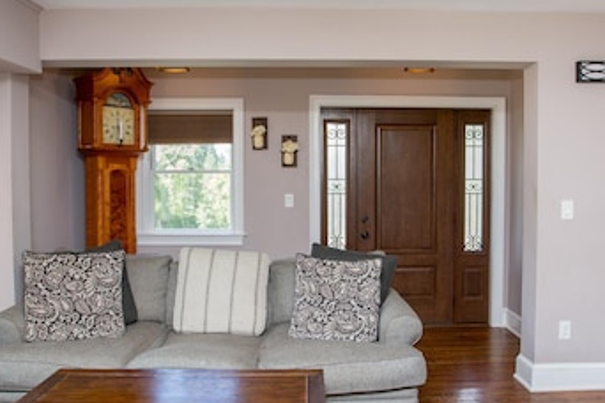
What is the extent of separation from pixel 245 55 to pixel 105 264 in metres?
1.47

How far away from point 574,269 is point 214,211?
282 cm

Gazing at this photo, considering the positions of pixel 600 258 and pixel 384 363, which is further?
pixel 600 258

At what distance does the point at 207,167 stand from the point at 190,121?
1.36ft

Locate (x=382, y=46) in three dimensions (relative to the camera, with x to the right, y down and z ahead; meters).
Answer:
(0.49, -0.94, 3.35)

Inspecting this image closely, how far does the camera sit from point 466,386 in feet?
11.5

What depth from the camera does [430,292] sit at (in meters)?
4.86

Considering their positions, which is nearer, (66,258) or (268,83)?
(66,258)

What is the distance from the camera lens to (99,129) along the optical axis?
13.3 ft

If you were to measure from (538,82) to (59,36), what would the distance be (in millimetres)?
2943

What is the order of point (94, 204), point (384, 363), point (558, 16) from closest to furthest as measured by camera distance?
1. point (384, 363)
2. point (558, 16)
3. point (94, 204)

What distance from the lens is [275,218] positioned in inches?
183

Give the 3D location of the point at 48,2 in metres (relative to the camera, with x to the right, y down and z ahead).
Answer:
(-1.47, -1.16, 3.29)

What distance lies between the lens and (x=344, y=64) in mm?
3480

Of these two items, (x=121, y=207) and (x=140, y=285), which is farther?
(x=121, y=207)

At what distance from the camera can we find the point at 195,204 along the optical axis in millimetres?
4770

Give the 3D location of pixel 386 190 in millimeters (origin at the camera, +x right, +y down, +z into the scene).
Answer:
(735, -99, 4779)

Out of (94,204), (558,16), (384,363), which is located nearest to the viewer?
(384,363)

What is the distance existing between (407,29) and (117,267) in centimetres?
223

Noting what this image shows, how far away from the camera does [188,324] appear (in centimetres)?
328

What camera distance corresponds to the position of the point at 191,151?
4.77m

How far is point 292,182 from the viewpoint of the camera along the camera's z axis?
15.1 ft

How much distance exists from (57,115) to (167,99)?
2.96 ft
